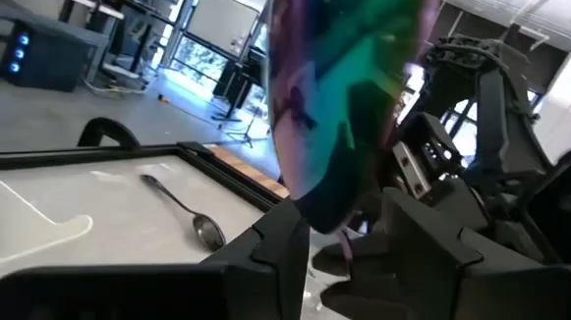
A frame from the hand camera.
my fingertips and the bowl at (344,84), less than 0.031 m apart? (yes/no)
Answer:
no
